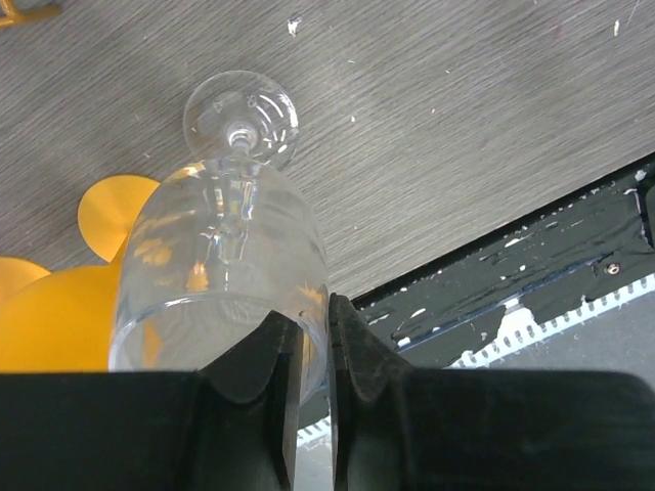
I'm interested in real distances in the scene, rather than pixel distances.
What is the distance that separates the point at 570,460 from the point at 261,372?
0.191 feet

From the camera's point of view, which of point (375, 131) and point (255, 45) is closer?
point (255, 45)

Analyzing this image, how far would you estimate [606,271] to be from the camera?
1.163 feet

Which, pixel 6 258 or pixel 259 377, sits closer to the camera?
pixel 259 377

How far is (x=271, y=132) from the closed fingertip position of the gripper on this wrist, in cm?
15.0

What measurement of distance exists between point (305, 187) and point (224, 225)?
0.507 feet

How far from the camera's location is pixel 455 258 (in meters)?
0.339

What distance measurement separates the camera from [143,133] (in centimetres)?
26.0

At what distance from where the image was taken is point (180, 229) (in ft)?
0.458

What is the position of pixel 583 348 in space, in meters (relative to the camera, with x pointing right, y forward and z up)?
(0.238, 0.411, -0.096)

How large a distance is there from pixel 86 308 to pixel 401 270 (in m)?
0.224

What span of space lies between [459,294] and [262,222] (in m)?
0.249

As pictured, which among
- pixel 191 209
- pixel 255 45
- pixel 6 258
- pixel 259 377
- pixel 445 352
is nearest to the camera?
pixel 259 377

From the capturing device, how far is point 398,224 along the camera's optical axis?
0.315 m

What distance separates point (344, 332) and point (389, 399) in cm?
6.4

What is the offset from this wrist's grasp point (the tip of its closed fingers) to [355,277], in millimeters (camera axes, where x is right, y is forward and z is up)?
(27, 188, -6)

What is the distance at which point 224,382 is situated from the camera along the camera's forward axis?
0.246ft

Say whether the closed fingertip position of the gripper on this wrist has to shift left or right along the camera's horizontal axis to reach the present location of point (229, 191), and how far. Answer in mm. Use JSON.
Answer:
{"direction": "left", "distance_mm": 29}

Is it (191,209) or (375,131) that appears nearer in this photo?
(191,209)

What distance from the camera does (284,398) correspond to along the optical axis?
0.091 meters

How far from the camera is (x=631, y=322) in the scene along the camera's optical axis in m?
0.398

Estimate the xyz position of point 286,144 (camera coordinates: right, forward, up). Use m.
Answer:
(-0.026, 0.273, 0.062)

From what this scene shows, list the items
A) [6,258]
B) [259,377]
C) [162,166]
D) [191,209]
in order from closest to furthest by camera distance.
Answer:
[259,377], [191,209], [162,166], [6,258]

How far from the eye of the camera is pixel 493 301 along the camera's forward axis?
36.4 centimetres

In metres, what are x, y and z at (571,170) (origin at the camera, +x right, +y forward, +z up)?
(0.168, 0.305, 0.052)

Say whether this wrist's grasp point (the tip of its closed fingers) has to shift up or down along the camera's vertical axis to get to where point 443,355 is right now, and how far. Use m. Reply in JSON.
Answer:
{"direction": "down", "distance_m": 0.078}

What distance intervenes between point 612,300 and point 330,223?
259mm
